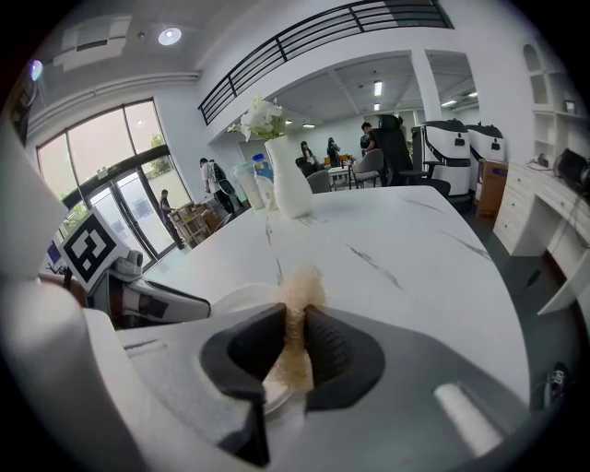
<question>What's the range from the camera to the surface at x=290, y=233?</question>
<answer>Estimated at 30.6 centimetres.</answer>
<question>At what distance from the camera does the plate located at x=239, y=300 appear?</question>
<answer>Depth: 17.3 centimetres.</answer>
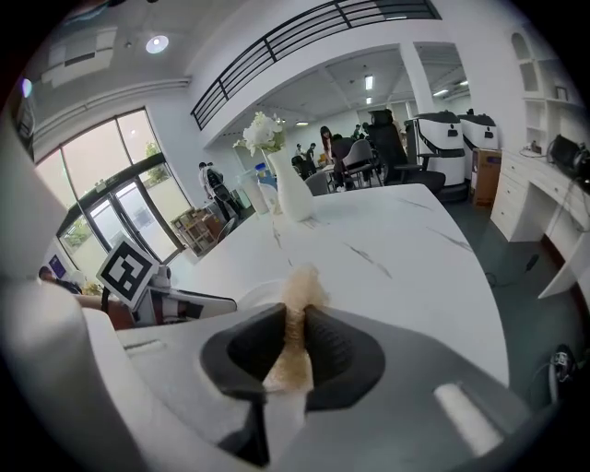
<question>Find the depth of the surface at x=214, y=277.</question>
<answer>Estimated at 32.1 centimetres.</answer>
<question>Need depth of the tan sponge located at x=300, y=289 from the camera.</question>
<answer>That's 10.1 centimetres.</answer>
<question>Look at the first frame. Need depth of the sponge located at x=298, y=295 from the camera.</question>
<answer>I'd say 9.9 centimetres.</answer>
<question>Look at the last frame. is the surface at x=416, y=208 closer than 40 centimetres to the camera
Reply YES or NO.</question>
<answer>YES</answer>
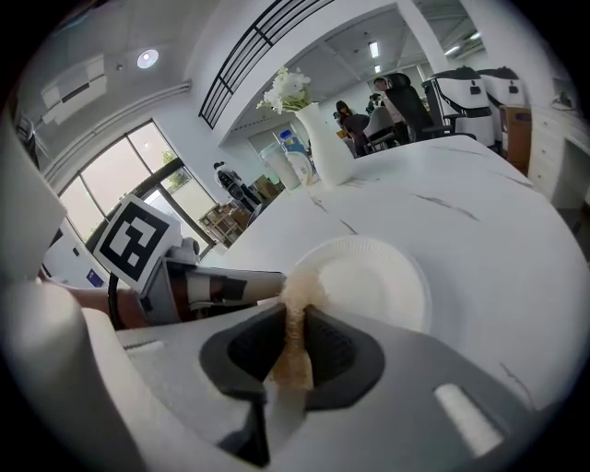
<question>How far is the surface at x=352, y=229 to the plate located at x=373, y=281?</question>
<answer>9.3 centimetres</answer>
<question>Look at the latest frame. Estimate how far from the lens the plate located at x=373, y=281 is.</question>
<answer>Its depth is about 12.3 centimetres.</answer>
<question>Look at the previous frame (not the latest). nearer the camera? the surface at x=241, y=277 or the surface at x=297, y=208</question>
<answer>That's the surface at x=241, y=277.</answer>
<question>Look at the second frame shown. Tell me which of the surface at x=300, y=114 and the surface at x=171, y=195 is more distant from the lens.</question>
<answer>I think the surface at x=300, y=114.</answer>
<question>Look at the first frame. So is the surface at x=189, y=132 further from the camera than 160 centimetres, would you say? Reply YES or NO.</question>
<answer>YES</answer>
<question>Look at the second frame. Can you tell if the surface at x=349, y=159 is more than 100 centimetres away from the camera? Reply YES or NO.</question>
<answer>YES</answer>
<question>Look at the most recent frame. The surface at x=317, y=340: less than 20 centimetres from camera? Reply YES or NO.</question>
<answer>YES</answer>
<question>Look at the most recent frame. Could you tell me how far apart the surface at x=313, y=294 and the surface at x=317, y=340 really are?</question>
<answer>I get 3.3 centimetres.</answer>
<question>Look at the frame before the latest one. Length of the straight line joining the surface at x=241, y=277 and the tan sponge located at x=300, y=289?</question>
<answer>Approximately 22.8 centimetres.</answer>
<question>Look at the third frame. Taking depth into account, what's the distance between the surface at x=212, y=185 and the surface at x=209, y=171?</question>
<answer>Somewhere around 46.6 centimetres.</answer>
